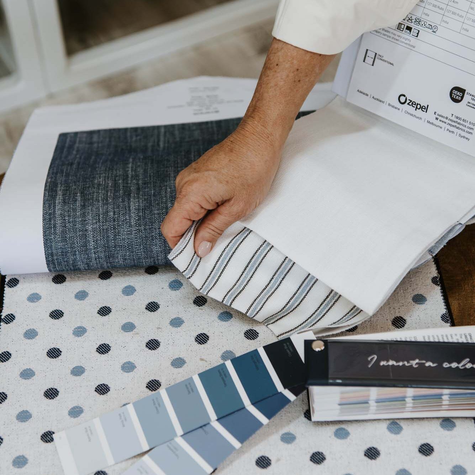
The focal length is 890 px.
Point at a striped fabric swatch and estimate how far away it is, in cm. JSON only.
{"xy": [264, 284], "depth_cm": 101.2}
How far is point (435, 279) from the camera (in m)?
1.059
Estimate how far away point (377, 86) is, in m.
1.072
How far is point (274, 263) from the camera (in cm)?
100.8
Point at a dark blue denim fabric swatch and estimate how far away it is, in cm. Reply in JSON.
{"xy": [117, 192], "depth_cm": 106.9}
